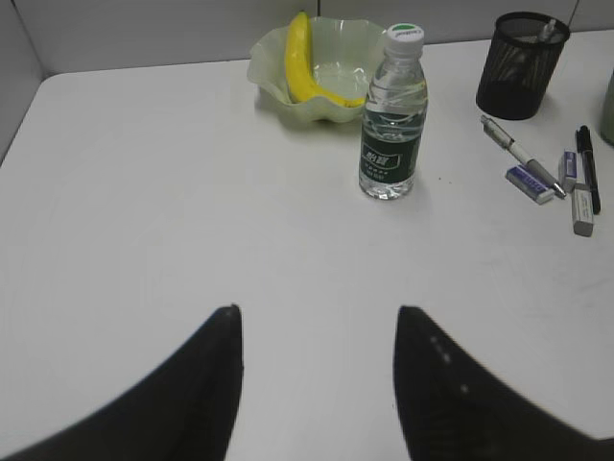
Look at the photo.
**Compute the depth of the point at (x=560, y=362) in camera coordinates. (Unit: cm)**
The point at (x=560, y=362) sits about 37.0cm away.

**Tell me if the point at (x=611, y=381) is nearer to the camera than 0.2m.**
no

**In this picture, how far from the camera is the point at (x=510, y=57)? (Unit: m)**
The point at (x=510, y=57) sits about 0.541m away.

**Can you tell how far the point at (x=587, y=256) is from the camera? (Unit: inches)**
The point at (x=587, y=256) sits about 17.4in away.

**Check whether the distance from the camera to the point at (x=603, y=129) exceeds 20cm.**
yes

